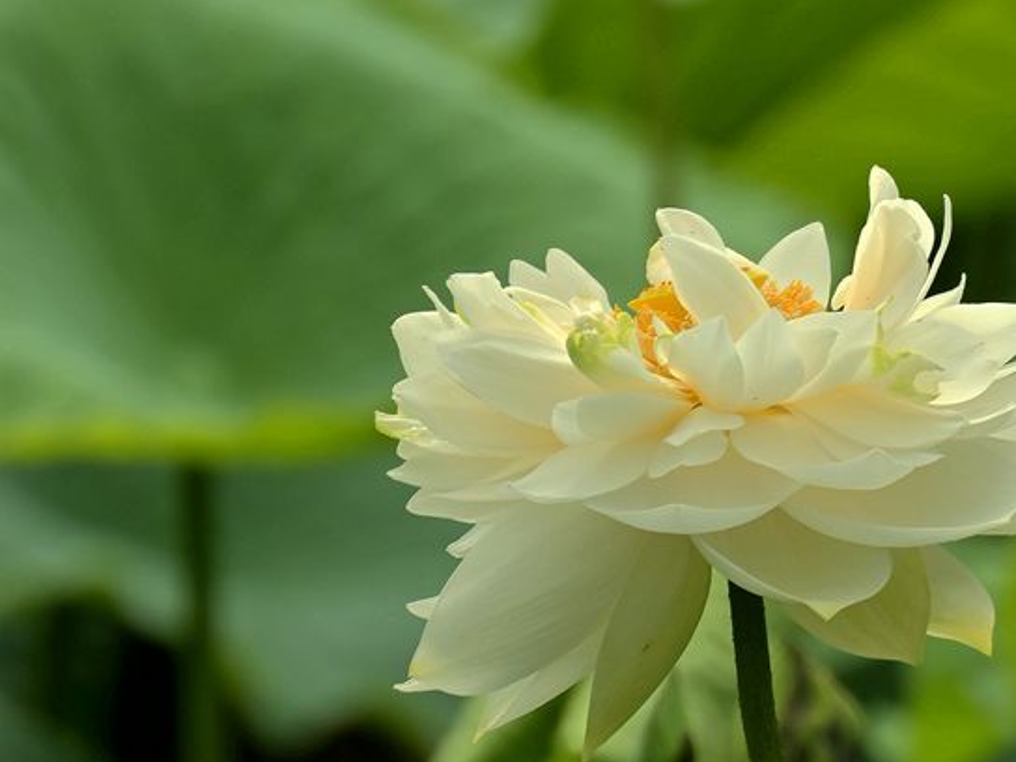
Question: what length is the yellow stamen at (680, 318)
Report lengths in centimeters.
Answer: 4.9cm.

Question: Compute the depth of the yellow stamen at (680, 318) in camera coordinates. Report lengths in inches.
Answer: 44.5in.

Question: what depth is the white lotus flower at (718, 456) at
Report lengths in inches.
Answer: 41.5in.

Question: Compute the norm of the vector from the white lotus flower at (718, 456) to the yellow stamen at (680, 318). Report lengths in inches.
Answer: 3.5in.

